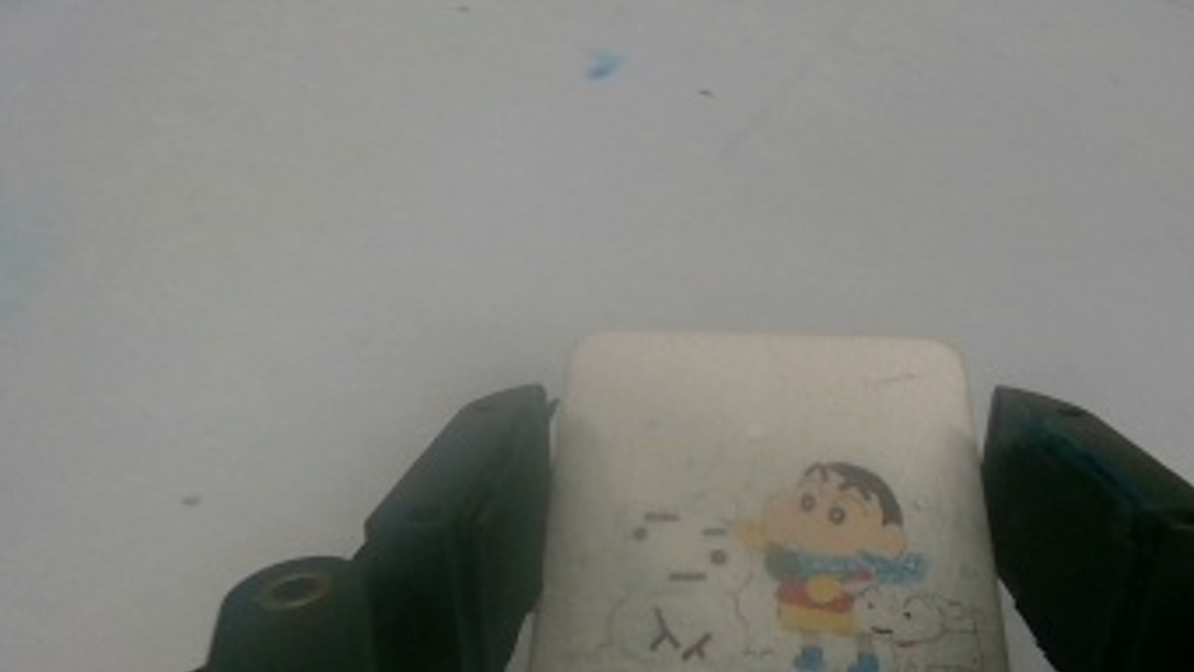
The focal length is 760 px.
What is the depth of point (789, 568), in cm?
8.3
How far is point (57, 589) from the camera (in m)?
0.125
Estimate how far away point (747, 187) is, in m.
0.181
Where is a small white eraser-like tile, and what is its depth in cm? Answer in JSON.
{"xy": [772, 603], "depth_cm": 8.2}
